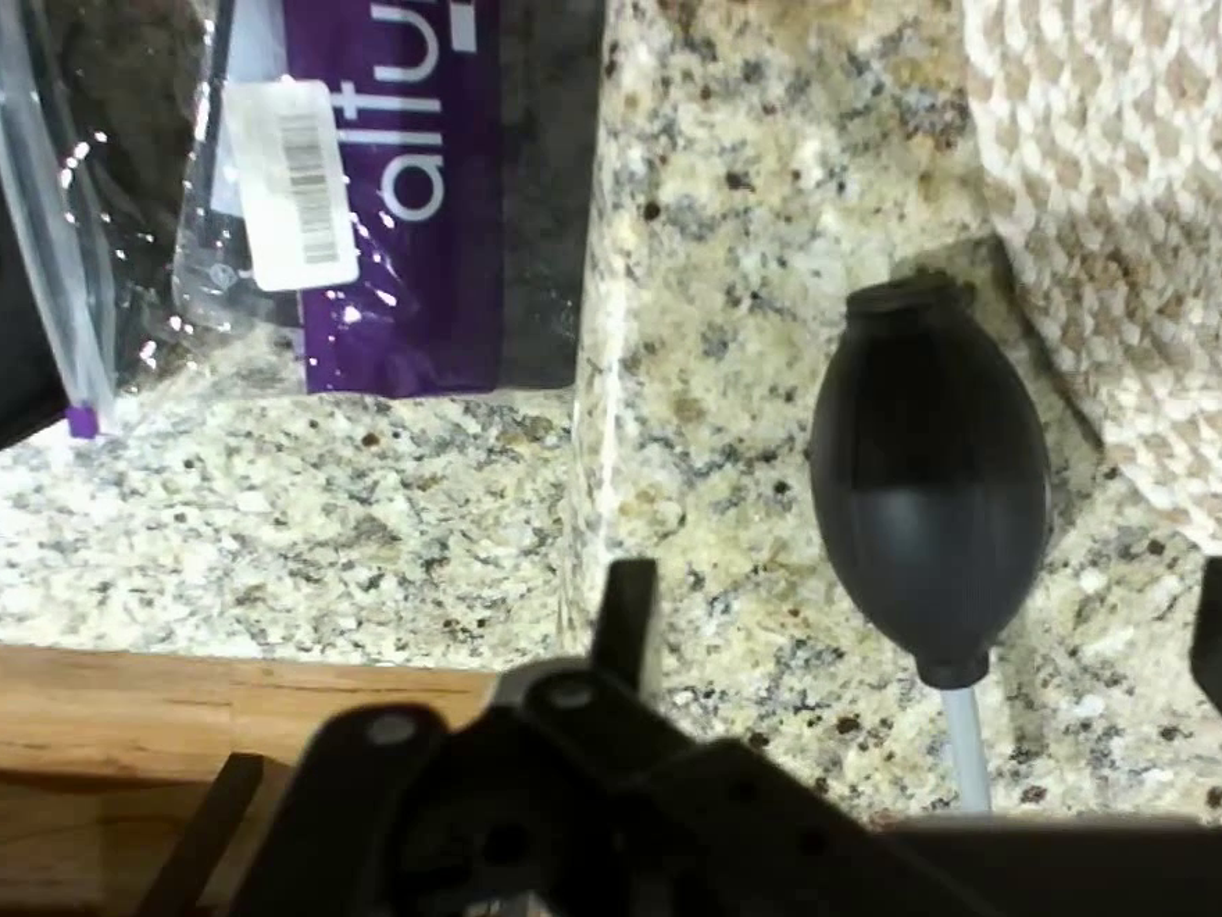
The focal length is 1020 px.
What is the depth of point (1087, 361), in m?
0.255
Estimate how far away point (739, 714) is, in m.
0.280
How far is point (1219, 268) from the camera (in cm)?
25.1
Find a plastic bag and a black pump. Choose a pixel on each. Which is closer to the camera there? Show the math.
Plastic bag: pixel (458, 81), depth ≈ 27.9 cm
Black pump: pixel (928, 456), depth ≈ 21.4 cm
Compare the depths: 21.4 < 27.9
Closer: black pump
